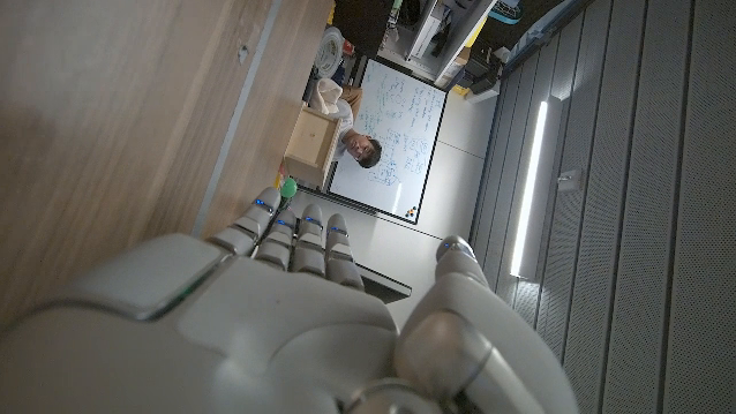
Query: Who's closer to the camera, the box @ (x=308, y=140) or the surface at (x=593, y=32)? Tell me briefly.
Result: That would be the box @ (x=308, y=140).
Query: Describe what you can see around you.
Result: My grey robotic hand is in the foreground, beside a wooden surface, and the view is tilted sideways. Further back, a person with dark hair is near a wooden box and a whiteboard covered in writing. There is a long bright light on a grey panelled ceiling, and assorted clutter sits on one side of the room.
Query: How far does the camera sit from the surface at (x=502, y=257) in feet? Tell me briefly.
Result: It's about 6.8 feet away.
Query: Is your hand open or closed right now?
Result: It's open.
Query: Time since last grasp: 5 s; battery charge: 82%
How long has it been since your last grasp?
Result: It has been 5 seconds since my last grasp.
Query: What is the distance between the camera and the surface at (x=645, y=208) in feet? Tell me briefly.
Result: Around 4.1 feet.
Query: Say how far the surface at (x=593, y=32) is from the box @ (x=308, y=140). [feet] Tell me briefly.
Result: My estimate is 7.6 feet.
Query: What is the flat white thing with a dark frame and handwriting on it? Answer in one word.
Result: Whiteboard
